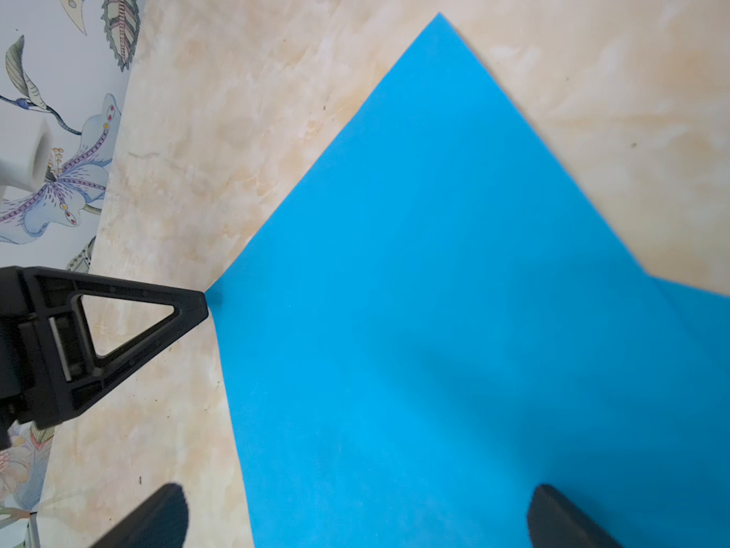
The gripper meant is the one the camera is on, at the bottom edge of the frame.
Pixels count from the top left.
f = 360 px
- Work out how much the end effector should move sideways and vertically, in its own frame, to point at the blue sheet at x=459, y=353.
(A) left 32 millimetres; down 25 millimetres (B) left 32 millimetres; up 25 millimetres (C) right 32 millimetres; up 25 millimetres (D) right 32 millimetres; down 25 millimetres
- C
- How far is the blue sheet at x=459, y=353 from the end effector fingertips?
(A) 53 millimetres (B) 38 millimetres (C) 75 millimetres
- A
